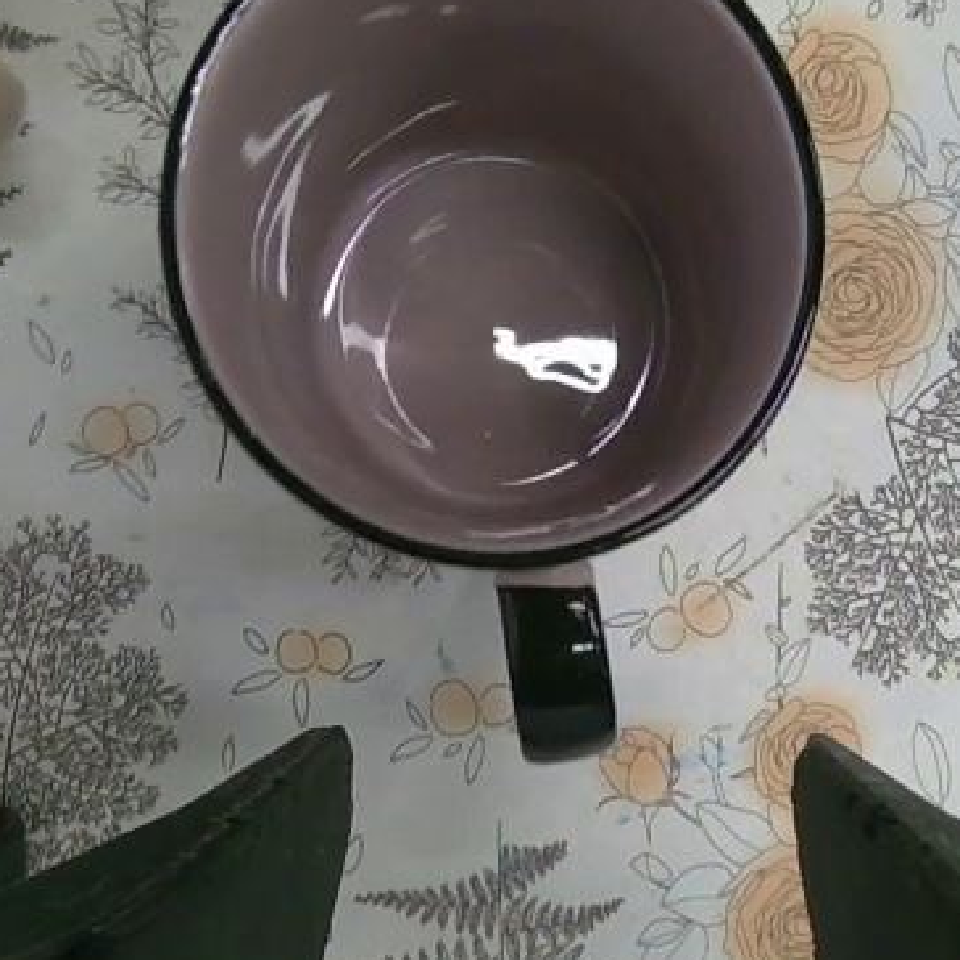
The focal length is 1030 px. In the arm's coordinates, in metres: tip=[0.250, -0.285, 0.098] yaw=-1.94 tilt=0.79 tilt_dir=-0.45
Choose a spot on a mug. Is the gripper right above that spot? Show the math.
Mug: at (491, 233)
Spot straight below the gripper: (563, 745)
Error right in the image ≈ -0.012 m
Error up in the image ≈ 0.096 m
Image right, in the arm's axes = (cos(yaw), sin(yaw)) = (cos(-1.94), sin(-1.94)) = (-0.361, -0.933)
Image up, in the arm's axes = (-sin(yaw), cos(yaw)) = (0.933, -0.361)
Move = error right · image right + error up · image up = -0.012 · (-0.361, -0.933) + 0.096 · (0.933, -0.361) = (0.094, -0.023) m
Target = tip + move = (0.250, -0.285) + (0.094, -0.023) = (0.344, -0.308) m
Distance to move = √(0.094² + (-0.023)²) = 0.097 m
Lined up (within 0.02 m)? 0.097 ≥ 0.02, so no
